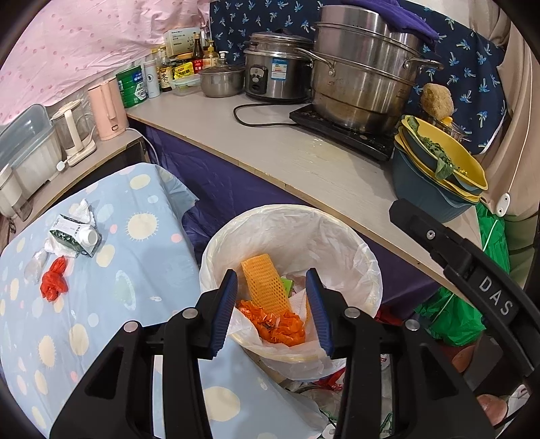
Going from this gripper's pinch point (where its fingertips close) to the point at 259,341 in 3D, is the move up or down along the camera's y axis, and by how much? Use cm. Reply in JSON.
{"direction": "down", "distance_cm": 11.2}

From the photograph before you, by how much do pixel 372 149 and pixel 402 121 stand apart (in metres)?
0.12

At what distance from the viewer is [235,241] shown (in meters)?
0.34

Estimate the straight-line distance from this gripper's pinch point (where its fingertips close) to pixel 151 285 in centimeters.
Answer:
23.4

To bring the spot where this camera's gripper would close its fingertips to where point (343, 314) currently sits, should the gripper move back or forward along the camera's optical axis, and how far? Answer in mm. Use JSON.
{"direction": "back", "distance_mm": 56}

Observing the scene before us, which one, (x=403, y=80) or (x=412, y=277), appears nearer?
(x=403, y=80)

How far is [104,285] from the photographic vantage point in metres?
0.24

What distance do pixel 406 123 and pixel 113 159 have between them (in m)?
0.85

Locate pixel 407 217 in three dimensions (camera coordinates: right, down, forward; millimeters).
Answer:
(86, -1, 111)

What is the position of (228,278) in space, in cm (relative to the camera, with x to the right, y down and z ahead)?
(-2.3, 3.3, 11.1)

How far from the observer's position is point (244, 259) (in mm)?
400

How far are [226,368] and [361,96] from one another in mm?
549

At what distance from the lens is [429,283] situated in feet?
1.30

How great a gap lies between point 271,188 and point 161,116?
499 millimetres

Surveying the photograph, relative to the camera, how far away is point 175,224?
346 millimetres

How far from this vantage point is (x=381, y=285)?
0.26 meters

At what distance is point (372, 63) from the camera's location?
1.002 ft

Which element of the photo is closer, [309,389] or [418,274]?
[418,274]

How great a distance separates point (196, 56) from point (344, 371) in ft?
5.11

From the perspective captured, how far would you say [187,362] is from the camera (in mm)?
51

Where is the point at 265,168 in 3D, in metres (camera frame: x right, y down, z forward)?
(-0.011, -0.099, 0.397)

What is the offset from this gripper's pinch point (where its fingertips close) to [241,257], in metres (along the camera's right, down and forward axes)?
(-0.056, 0.037, 0.255)

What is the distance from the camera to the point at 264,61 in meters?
0.53

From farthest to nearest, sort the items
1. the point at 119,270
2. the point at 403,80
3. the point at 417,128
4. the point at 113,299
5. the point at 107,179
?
the point at 107,179 > the point at 417,128 > the point at 403,80 > the point at 119,270 > the point at 113,299

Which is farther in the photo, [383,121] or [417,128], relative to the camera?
[383,121]

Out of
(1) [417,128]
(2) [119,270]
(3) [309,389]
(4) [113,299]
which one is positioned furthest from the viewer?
(3) [309,389]

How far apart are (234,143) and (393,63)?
410mm
